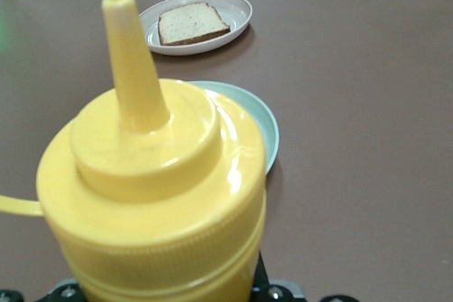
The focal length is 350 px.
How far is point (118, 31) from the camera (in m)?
0.074
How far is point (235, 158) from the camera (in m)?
0.087
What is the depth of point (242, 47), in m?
0.515
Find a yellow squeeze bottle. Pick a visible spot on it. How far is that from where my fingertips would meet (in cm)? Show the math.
Where the fingertips would meet: at (189, 263), depth: about 16.4 cm
Yellow squeeze bottle: at (151, 182), depth: about 7.5 cm
Ahead = object depth - fingertip depth = 7.5 - 16.4 = -8.9 cm
Right of the fingertips: about -0.2 cm
Down from the fingertips: about -5.0 cm
Distance = sqrt(ahead^2 + right^2 + down^2) = sqrt((-8.9)^2 + (-0.2)^2 + (-5.0)^2) = 10.2 cm
